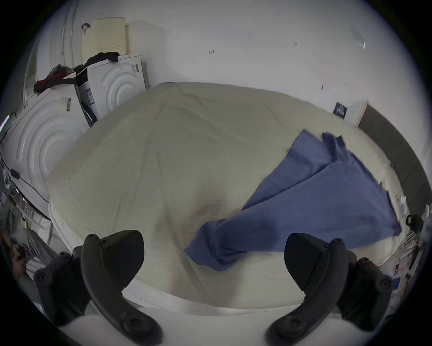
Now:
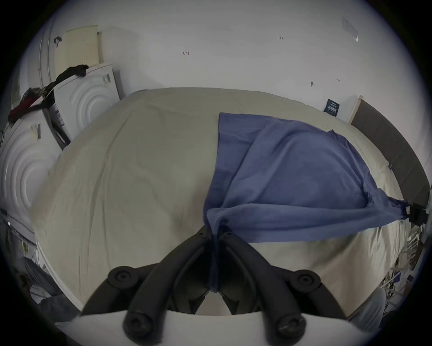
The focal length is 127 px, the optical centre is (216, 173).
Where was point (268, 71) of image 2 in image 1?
[284, 74]
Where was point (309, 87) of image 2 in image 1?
[319, 90]
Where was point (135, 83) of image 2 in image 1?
[161, 75]
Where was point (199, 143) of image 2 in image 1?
[238, 119]
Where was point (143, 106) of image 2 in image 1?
[178, 93]
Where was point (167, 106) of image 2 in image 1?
[202, 95]
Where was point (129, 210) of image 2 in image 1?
[189, 154]
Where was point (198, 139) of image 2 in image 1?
[236, 117]
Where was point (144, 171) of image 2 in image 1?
[198, 132]
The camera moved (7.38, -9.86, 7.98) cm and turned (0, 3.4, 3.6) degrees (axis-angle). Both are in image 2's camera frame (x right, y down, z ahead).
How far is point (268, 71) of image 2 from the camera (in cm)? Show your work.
Match in image 1: (284, 74)
Lens distortion: too large to triangulate
Depth by eye ≈ 67.0 cm
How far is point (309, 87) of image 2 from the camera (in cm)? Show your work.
Match in image 1: (319, 90)
Lens distortion: too large to triangulate
Depth by eye ≈ 68.0 cm
